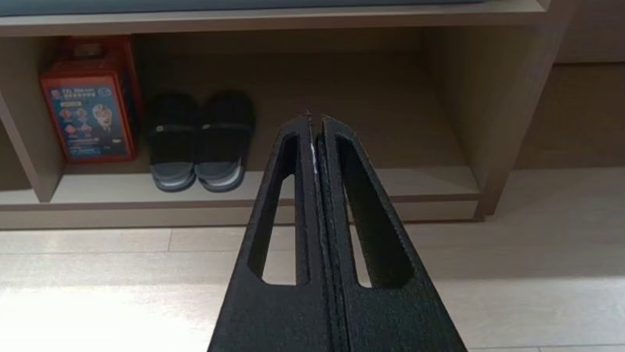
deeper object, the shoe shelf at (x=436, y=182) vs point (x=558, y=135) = point (x=558, y=135)
